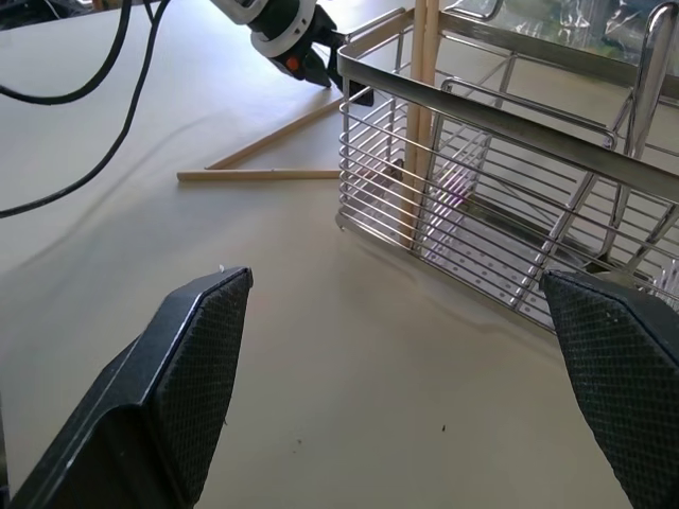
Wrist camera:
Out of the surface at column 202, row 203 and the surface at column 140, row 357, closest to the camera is the surface at column 140, row 357.
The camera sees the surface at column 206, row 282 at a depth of 8.6 cm.
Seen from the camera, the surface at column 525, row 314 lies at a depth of 26.5 cm.
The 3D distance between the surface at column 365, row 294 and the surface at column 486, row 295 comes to 8.2 cm.
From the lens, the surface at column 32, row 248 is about 31.3 cm away.
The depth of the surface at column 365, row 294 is 28.9 cm.
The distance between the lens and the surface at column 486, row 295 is 28.2 cm.
